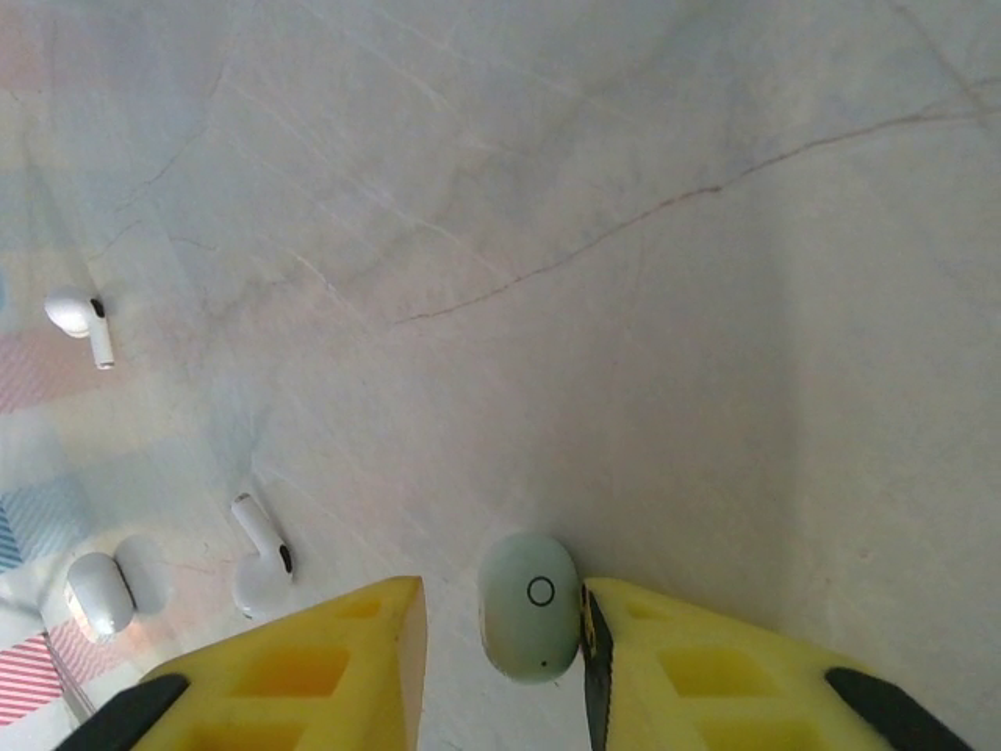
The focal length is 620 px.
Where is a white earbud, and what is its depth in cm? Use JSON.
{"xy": [74, 312], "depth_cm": 22.0}
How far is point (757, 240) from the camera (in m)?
0.066
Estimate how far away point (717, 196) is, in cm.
6.7
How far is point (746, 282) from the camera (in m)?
0.068
